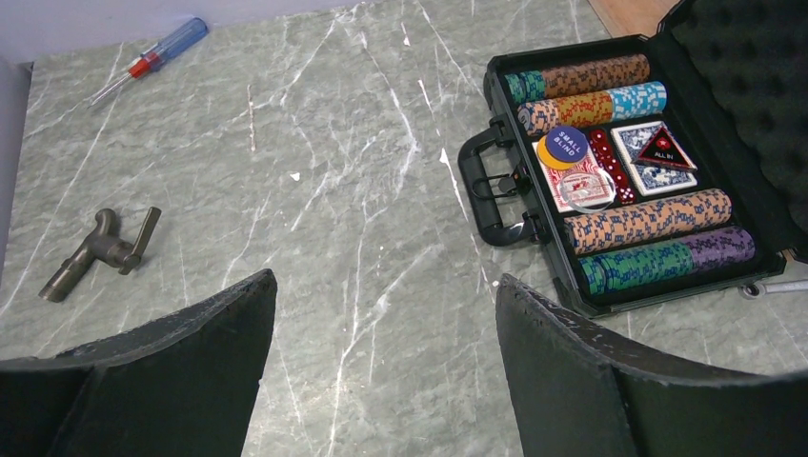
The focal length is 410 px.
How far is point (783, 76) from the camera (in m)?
0.404
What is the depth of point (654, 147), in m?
0.467
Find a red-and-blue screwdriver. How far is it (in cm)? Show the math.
Pixel: (191, 32)
Edge pixels: (89, 105), (204, 22)
Span in pixels = sqrt((204 - 89)^2 + (105 - 22)^2) = 142 px
True span ≈ 18.6 cm
Depth = focal length * true span / span in pixels = 410 * 18.6 / 142 = 53.7 cm
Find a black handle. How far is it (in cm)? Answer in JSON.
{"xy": [497, 235], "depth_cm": 43.6}
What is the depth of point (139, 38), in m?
0.569
